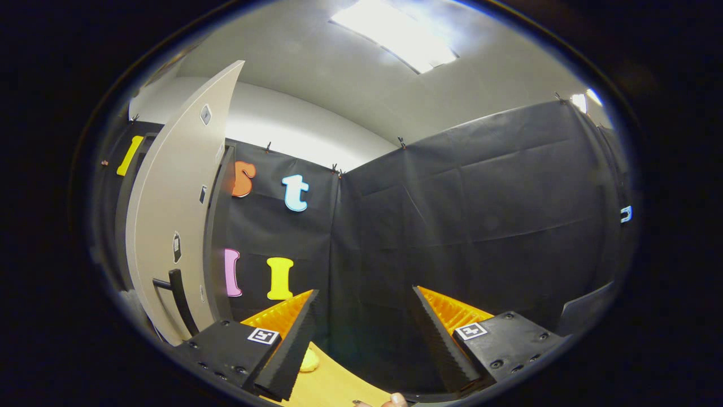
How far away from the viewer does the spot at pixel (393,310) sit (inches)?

28.1 in.

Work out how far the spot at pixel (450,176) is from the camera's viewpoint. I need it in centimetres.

69.4 cm.

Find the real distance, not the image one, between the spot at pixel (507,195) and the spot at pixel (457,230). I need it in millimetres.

254 mm.

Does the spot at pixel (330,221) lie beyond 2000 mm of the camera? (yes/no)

No.

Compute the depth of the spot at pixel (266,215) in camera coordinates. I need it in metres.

0.912 m.

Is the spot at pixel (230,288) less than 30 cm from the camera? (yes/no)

No.

